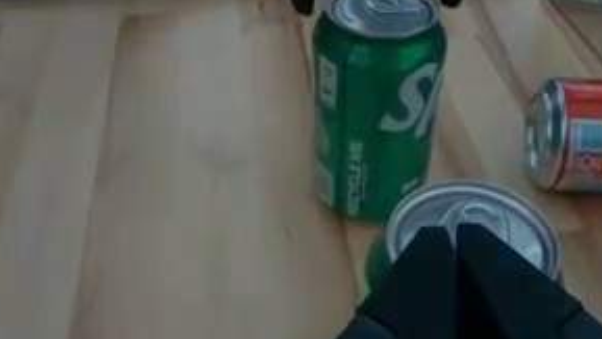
Say how much deeper the point at (550, 121) sits than the point at (415, 263).
Approx. 273mm
Please tell me the depth of the point at (380, 215) as seen from the camera.
Approx. 369mm
Which of the two, the point at (248, 333) or the point at (30, 82), is further from the camera?
The point at (30, 82)
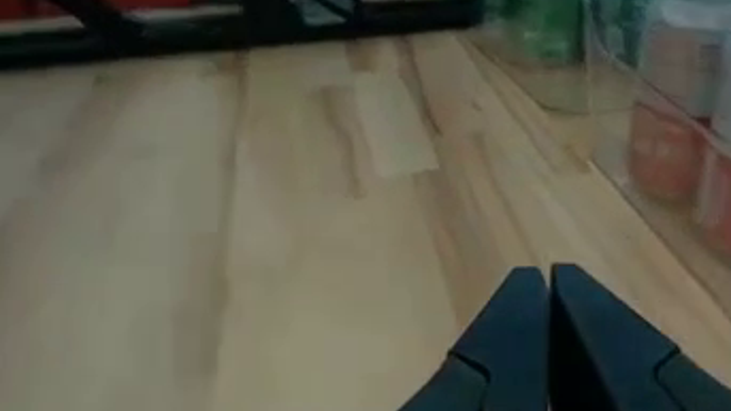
Say how much deeper the point at (335, 64) sits than the point at (484, 162).
Approx. 196mm
Please tell me the depth of the point at (143, 384) as seen from the camera.
Approx. 316mm
Which of the two, the point at (288, 20) or the point at (712, 399), is further from the camera?
The point at (288, 20)
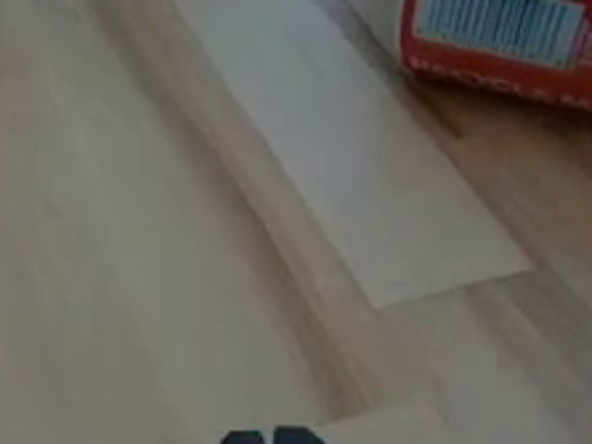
Say how much deeper the point at (83, 144) sits than the point at (274, 288).
Approx. 38mm
Please tell me the depth of the point at (585, 182) as seen from the camera.
Approx. 241mm
Which of the two, the point at (564, 67) or the point at (280, 14), is further from the camera?
The point at (280, 14)
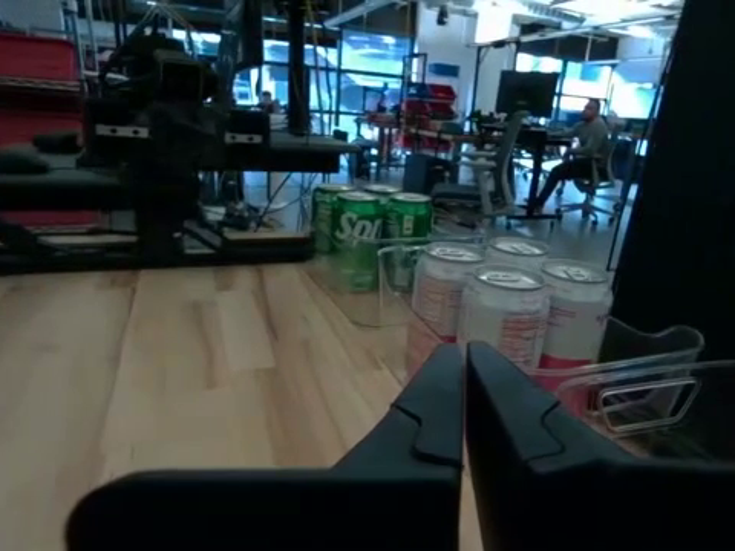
Say how much deeper the point at (683, 306) sits than the point at (9, 513).
Approx. 968mm
Please tell me the depth of the point at (426, 42) as seen from the camera.
Approx. 4719mm
Which of the two, the point at (529, 166) or the point at (545, 360), is further from the camera?
The point at (529, 166)
